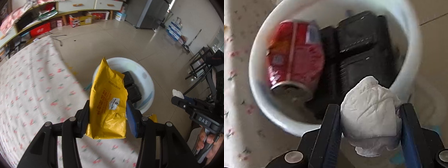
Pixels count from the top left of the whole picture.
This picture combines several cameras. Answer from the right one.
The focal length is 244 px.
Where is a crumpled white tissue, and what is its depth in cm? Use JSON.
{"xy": [371, 113], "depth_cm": 10.9}
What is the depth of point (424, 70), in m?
0.535
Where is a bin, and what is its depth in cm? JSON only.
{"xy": [411, 16], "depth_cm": 23.4}
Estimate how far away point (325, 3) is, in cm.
31.0
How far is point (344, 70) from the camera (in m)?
0.266
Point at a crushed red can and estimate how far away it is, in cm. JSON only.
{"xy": [294, 60], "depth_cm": 25.3}
